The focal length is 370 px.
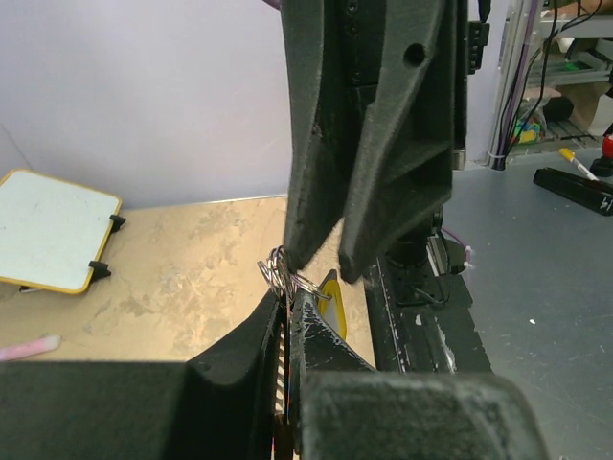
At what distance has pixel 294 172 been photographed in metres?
0.135

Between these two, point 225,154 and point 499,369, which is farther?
point 225,154

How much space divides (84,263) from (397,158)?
27.46 inches

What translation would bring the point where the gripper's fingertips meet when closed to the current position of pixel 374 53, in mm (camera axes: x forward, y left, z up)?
(10, -35, 102)

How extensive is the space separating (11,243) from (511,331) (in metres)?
0.804

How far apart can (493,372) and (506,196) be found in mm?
393

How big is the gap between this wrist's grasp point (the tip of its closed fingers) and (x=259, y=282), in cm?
49.9

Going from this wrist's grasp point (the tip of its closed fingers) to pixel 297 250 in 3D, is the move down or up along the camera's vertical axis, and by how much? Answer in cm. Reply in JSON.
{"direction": "up", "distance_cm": 1.9}

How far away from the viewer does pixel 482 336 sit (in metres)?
0.505

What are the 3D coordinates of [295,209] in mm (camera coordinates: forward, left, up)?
(129, 5, 8)

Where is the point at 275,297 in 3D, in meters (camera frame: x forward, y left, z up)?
(0.130, 0.013, -0.022)

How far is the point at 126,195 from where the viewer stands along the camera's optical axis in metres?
0.886

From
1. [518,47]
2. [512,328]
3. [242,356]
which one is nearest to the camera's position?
[242,356]

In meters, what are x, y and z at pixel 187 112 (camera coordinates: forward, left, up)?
(0.763, 0.255, 0.248)

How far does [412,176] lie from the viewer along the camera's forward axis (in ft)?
0.513

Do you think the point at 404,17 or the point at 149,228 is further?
the point at 149,228

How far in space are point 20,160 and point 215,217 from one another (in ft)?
1.491

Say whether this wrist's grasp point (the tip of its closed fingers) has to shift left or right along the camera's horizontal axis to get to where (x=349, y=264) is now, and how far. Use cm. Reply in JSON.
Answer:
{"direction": "right", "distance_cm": 2.0}

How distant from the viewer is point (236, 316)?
0.575 meters

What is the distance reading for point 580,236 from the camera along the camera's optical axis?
627mm

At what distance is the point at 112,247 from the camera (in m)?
0.753

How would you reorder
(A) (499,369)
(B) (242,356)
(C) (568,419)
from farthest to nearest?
(A) (499,369)
(C) (568,419)
(B) (242,356)

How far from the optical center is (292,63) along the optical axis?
0.150m

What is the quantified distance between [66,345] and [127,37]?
54.3 centimetres

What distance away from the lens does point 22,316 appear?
63.2 centimetres

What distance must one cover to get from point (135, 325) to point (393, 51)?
1.953 feet

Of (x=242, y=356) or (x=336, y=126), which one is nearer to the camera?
(x=242, y=356)
